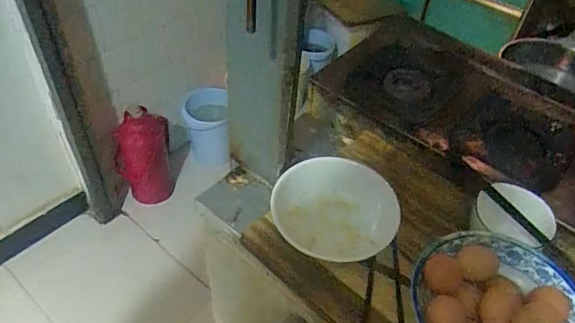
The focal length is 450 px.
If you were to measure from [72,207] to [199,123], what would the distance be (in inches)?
21.32

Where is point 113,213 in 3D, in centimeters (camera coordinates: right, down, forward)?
(-62.3, 18.7, 162.5)

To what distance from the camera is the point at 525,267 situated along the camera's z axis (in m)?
0.564

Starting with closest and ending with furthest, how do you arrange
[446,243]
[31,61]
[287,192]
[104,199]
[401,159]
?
[446,243], [287,192], [401,159], [31,61], [104,199]

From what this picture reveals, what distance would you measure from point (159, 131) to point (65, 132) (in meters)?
0.310

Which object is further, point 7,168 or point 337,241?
point 7,168

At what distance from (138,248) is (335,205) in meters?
1.165

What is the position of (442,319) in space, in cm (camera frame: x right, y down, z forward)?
(17.1, 17.5, 50.1)

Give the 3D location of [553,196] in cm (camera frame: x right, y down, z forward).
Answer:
(41.1, 5.4, 69.8)

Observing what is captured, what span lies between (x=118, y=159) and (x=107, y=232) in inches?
10.25

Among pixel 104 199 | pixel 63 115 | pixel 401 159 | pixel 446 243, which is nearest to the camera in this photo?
pixel 446 243

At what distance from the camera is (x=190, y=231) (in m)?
1.667

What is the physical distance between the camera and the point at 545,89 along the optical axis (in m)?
0.970

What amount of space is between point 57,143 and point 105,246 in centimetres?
40.8

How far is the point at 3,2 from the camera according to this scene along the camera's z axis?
3.532ft

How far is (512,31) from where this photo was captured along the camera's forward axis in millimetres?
1963

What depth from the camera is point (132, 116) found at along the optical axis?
155.1cm

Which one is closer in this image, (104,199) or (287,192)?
(287,192)

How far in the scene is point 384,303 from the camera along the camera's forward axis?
0.562m

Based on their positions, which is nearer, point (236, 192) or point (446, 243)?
point (446, 243)

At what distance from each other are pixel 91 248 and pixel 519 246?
142.8cm

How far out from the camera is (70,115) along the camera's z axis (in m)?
1.360

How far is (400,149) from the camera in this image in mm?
777
